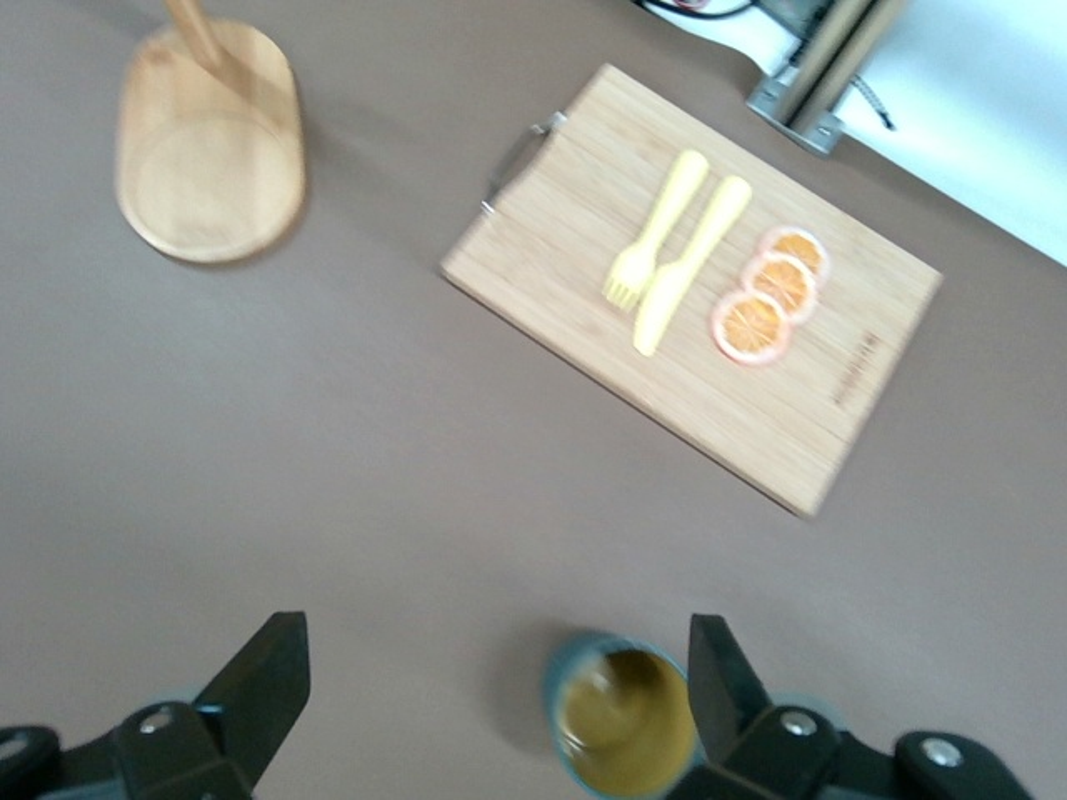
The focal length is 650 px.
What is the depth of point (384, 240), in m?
0.51
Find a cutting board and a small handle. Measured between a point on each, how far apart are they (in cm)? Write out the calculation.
Cutting board: pixel (784, 420), depth ≈ 48.2 cm
Small handle: pixel (687, 174), depth ≈ 51.9 cm
Gap across the image ≈ 20.8 cm
Depth gap = 51.9 − 48.2 = 3.7 cm
Straight-line distance = √(gap across the image² + depth gap²) = √(20.8² + 3.7²) = 21.1 cm
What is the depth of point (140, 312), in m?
0.48
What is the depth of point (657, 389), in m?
0.48
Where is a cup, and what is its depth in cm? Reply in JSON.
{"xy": [617, 692], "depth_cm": 42.9}
